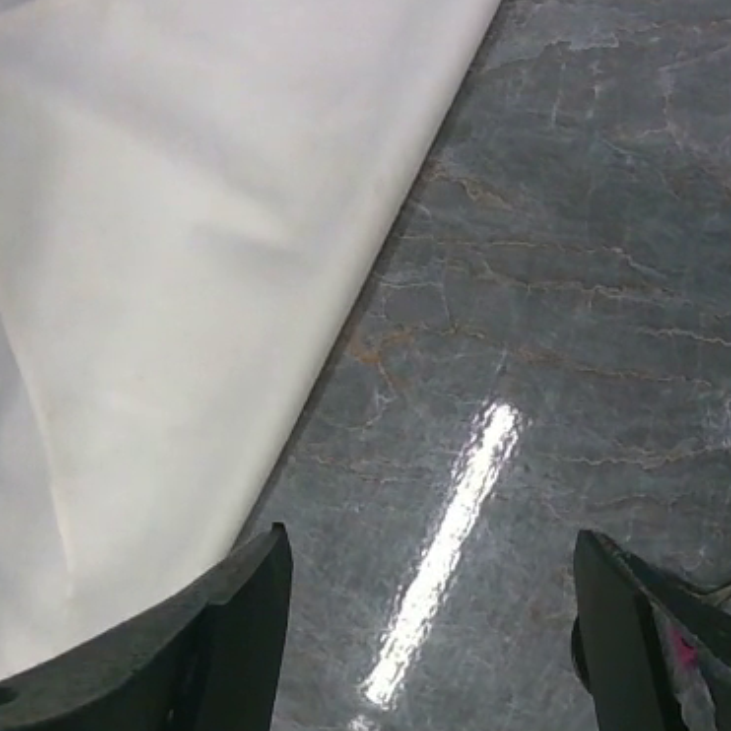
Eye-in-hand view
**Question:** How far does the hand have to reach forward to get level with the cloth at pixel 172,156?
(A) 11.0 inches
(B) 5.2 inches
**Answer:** A

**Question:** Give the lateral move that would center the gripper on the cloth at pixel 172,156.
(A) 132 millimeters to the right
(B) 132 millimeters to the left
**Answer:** B

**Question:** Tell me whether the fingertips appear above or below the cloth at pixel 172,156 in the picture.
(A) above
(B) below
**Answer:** B

